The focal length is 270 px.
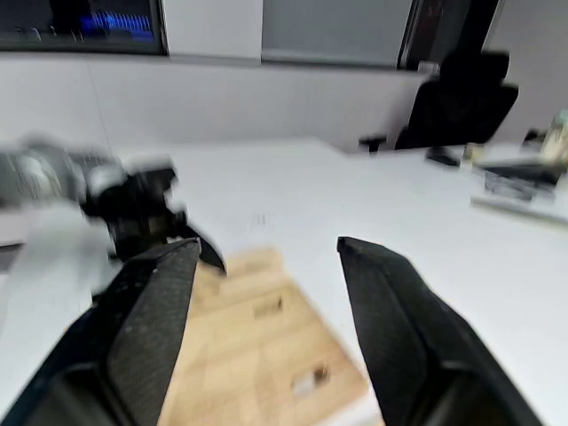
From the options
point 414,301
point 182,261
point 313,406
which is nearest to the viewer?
point 414,301

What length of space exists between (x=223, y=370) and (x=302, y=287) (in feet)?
0.510

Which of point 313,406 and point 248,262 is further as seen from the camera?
point 248,262

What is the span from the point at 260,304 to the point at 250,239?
0.529ft

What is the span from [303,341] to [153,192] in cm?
21.9

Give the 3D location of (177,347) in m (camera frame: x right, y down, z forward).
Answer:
(-0.031, 0.036, 0.081)

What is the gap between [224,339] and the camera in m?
0.272

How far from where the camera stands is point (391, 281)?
0.066 metres

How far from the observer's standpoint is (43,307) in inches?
12.56

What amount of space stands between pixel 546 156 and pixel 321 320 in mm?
1176

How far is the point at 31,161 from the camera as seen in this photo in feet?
0.903

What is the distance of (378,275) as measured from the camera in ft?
0.230

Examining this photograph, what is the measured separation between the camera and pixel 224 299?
1.049ft

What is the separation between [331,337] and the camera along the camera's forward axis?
11.18 inches

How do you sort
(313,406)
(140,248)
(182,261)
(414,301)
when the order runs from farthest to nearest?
(140,248), (313,406), (182,261), (414,301)

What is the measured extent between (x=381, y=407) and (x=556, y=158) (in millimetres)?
1310

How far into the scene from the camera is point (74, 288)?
0.346 meters

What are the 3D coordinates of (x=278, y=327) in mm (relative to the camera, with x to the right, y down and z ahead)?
(-2, 107, 289)

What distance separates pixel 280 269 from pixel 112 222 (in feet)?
0.697

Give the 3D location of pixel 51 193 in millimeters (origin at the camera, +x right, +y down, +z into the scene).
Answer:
(-245, -38, 289)

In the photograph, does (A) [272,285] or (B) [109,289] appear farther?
(A) [272,285]

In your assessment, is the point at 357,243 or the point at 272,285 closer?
the point at 357,243

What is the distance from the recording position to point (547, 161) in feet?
3.091
